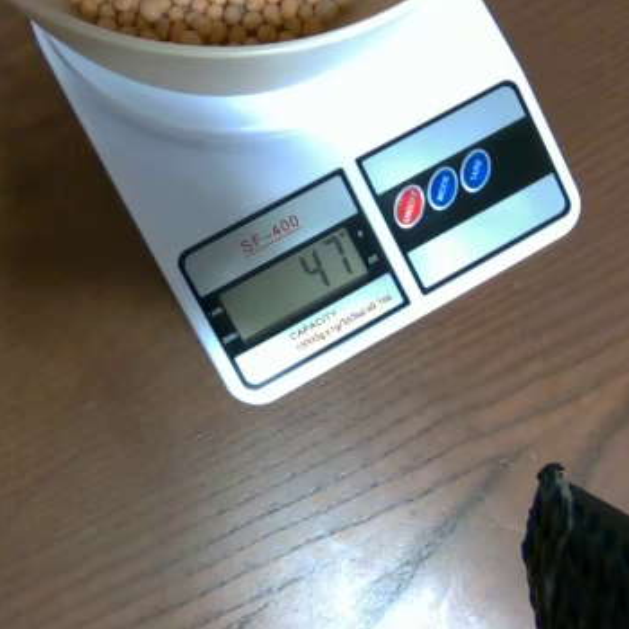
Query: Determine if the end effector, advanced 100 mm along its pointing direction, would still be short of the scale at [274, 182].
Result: yes
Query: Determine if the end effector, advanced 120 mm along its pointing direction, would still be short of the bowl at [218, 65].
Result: no
